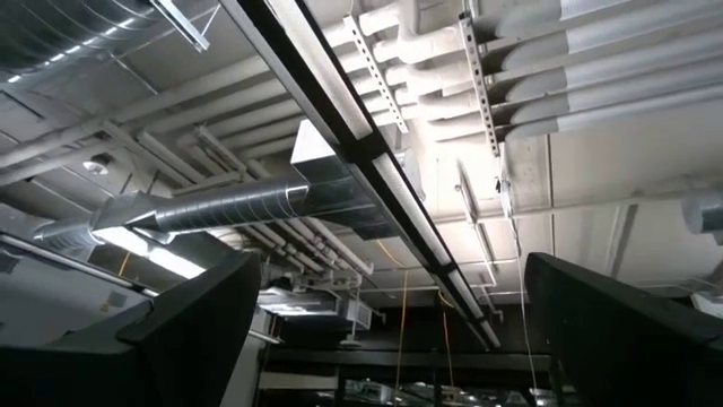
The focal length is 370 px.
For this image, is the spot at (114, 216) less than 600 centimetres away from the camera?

yep

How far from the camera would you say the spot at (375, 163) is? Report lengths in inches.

about 57.4 inches

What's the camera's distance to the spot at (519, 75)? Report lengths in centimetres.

about 144.2 centimetres

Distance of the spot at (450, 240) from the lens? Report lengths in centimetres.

about 352.0 centimetres

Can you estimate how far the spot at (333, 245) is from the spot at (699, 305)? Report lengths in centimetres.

about 385.5 centimetres

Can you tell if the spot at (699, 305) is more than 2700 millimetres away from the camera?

yep

